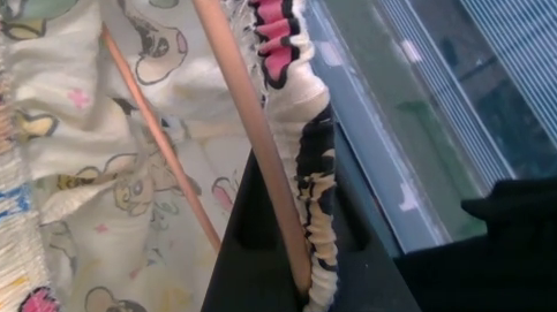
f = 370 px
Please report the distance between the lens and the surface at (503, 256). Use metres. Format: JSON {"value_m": 0.601}
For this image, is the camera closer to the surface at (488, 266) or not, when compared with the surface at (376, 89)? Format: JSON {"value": true}
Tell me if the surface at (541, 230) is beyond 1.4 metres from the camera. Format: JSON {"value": false}
